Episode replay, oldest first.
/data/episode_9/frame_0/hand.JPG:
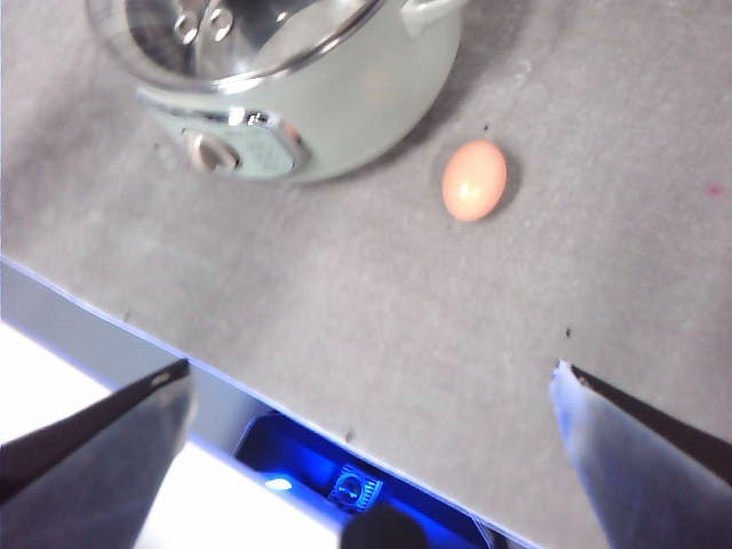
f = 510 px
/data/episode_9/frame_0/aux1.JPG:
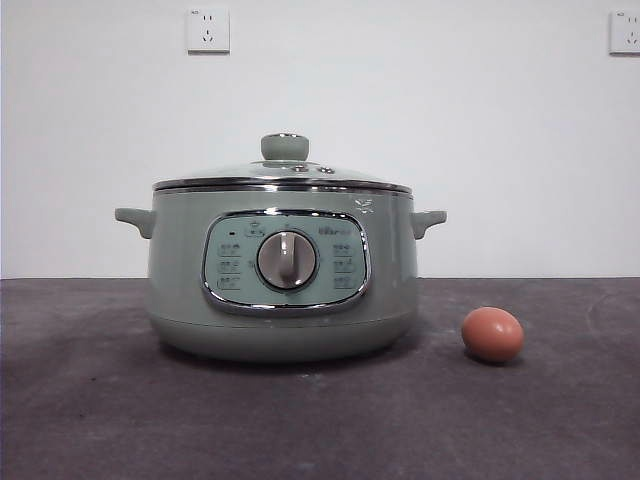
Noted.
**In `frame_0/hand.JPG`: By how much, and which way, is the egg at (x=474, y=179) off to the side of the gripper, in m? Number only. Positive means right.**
0.068

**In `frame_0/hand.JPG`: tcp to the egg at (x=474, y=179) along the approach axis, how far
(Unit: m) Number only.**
0.230

